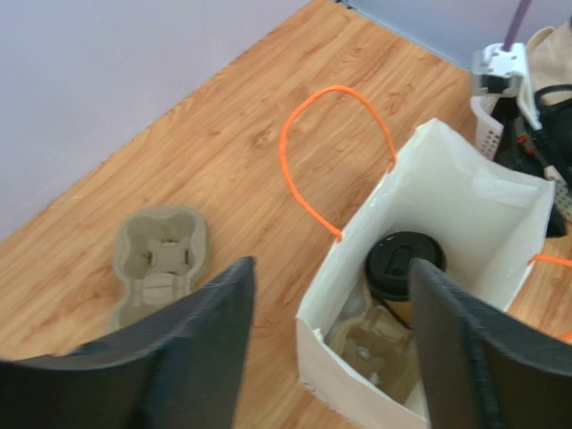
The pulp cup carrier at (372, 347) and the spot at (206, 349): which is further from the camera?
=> The pulp cup carrier at (372, 347).
